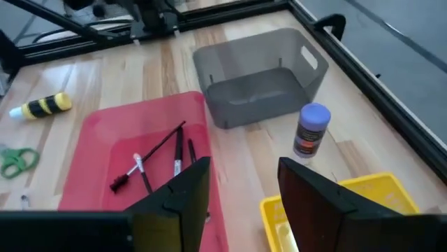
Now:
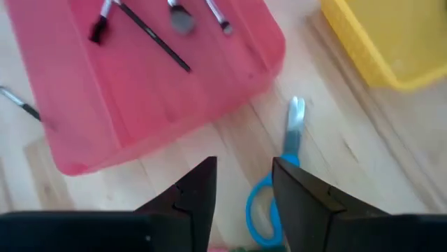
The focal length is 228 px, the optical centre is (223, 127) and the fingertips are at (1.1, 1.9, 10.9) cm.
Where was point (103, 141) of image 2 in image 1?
out of view
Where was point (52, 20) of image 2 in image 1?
[93, 170]
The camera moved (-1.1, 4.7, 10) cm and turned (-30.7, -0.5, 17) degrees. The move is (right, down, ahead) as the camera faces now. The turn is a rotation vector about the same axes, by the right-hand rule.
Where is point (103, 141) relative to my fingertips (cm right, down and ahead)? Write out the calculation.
Same point in image 1: out of view, so can't triangulate
Estimated depth ≈ 21.8 cm
Right of the camera = (x − centre x) × depth / focal length = (103 − 223) × 21.8 / 228 = -11.5 cm
Down from the camera = (y − centre y) × depth / focal length = (141 − 127) × 21.8 / 228 = 1.3 cm
From the fingertips = (right, down, depth) − fingertips = (-11.5, 1.3, 21.8) − (1.1, 1.9, 10.9) = (-12.6, -0.6, 10.9) cm
Is that point where the fingertips would close? no
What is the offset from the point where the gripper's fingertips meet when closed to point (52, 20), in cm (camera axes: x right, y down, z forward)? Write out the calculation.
Same point in image 1: (93, 170)
Lens distortion: small
Without the rotation = (93, 170) rotated by (30.7, 0.5, -17) degrees = (95, 83)
Shift in y = 83 − 20 = 63 px
Pixels from centre = 83 − 127 = -44 px
Depth = (focal length × move down − pixels from centre × move ahead) / shift = (228 × 4.7 − (-44) × 10) / 63 = (1071.6 − (-440)) / 63 = 1511.6 / 63 = 24.0 cm
Right of the camera ≈ -18.3 cm
Down from the camera ≈ -11.3 cm
From the fingertips = (right, down, depth) − fingertips = (-18.3, -11.3, 24.0) − (1.1, 1.9, 10.9) = (-19.4, -13.2, 13.1) cm
Is that point where the fingertips would close? no
